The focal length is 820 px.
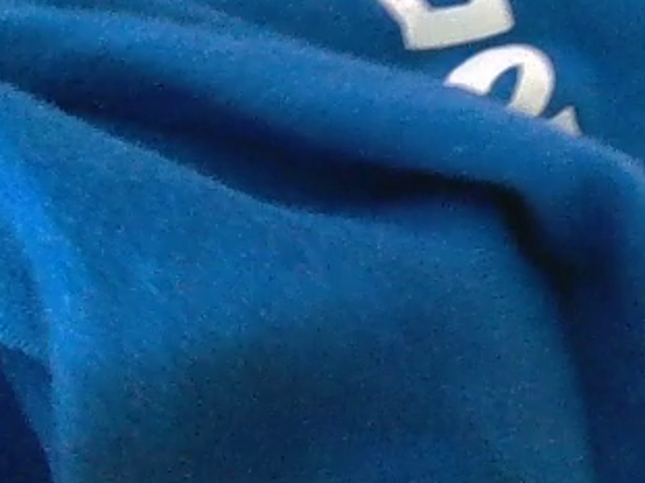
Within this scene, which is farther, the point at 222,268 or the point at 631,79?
the point at 631,79

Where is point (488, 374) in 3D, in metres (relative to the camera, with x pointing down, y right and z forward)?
(0.012, 0.015, 0.075)

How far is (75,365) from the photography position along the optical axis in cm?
6.6

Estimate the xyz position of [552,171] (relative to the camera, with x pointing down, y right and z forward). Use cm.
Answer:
(-0.7, 2.2, 7.9)

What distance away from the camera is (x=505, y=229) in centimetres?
8.1

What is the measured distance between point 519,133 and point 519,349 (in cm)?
2.1

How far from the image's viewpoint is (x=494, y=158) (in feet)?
0.257

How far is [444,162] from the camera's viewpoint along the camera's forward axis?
78mm

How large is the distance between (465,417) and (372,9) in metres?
0.087

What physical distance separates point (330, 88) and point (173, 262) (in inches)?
0.94

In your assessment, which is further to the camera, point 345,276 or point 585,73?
point 585,73

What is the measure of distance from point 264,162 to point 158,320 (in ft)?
0.072

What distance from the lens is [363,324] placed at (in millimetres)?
72

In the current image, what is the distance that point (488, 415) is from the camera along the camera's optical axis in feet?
0.245

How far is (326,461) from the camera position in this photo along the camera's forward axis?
0.073 meters

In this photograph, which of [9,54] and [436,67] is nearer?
[9,54]

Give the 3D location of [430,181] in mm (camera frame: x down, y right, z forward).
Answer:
(-6, 11, 81)

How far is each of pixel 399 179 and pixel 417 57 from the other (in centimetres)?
6.8

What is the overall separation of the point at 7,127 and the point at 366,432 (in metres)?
0.041

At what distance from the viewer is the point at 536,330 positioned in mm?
79

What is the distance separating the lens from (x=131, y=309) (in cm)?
6.6
